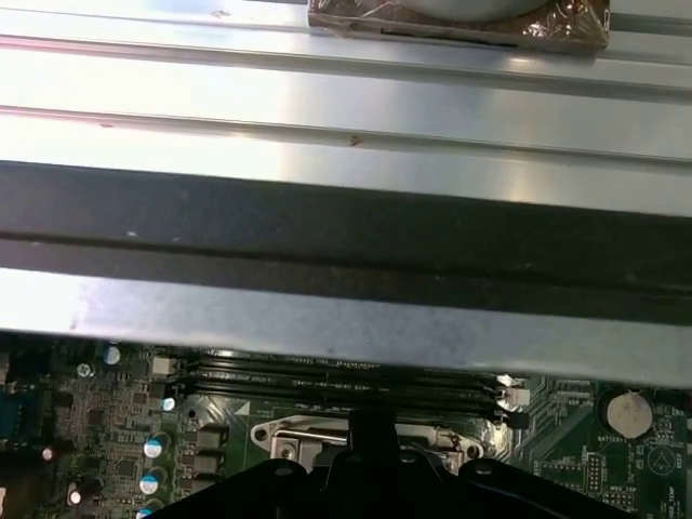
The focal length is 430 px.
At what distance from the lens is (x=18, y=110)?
8.93 inches

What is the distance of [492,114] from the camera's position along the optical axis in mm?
228

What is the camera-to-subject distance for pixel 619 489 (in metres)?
0.188

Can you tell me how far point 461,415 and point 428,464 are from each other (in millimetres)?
86

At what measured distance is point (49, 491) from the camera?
0.186 metres

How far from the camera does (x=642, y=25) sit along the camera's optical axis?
9.17 inches

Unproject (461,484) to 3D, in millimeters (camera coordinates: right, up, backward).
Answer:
(29, -55, -106)

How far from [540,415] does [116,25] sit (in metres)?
0.293

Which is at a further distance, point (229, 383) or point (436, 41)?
point (436, 41)

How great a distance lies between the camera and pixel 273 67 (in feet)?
0.756

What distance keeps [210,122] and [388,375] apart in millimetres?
159

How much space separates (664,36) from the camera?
0.232m

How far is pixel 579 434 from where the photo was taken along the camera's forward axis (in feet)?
0.622

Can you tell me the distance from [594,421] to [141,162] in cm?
25.5

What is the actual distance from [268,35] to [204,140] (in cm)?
6.7

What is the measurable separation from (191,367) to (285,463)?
9.5 cm

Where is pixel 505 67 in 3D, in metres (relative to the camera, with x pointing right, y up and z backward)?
(0.088, 0.106, -0.230)

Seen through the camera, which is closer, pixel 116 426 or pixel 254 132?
pixel 116 426

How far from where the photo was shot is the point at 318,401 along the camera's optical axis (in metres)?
0.190

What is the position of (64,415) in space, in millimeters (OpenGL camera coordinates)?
(-125, -68, -190)

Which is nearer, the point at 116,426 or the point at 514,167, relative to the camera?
the point at 116,426
